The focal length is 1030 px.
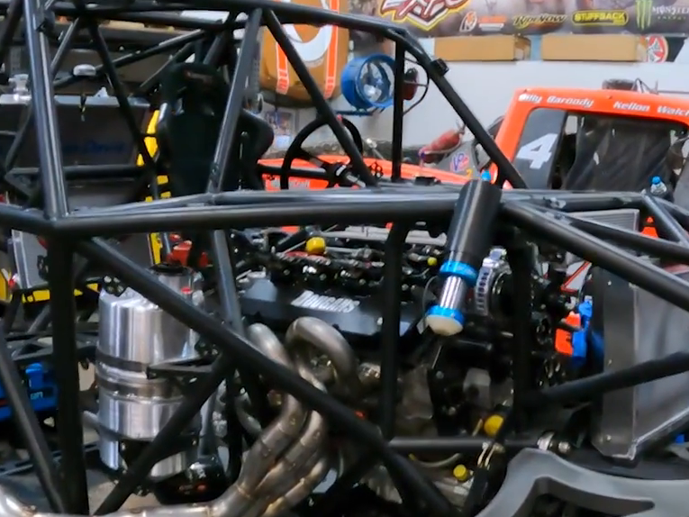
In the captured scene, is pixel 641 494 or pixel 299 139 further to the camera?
pixel 299 139

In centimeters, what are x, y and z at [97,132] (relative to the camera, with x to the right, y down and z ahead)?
(-150, -76, 627)

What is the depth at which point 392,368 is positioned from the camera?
1893mm

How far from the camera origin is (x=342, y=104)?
28.0 feet

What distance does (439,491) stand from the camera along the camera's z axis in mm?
2039

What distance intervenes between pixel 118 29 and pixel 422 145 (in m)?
2.95

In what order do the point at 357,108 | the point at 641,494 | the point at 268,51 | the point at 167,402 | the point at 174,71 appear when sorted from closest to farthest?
the point at 641,494 < the point at 167,402 < the point at 174,71 < the point at 357,108 < the point at 268,51

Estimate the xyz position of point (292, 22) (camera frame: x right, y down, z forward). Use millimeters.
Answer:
(-153, -676, 3020)

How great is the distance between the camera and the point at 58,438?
6.58ft

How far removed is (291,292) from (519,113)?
8.77ft

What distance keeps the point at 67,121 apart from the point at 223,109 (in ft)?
11.4

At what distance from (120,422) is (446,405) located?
2.24ft

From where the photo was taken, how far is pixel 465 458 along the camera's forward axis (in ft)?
6.74

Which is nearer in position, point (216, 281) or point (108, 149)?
point (216, 281)

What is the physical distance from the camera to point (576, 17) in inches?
306

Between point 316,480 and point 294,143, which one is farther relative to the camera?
point 294,143

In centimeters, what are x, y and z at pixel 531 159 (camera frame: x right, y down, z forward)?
(84, -44, 472)

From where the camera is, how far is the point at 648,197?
237 centimetres

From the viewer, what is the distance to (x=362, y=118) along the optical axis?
927 cm

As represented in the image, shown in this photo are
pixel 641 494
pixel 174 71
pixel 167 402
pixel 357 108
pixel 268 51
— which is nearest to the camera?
pixel 641 494

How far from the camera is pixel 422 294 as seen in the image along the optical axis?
7.17ft

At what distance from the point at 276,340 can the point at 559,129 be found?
9.93ft

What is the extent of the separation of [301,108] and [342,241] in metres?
6.39
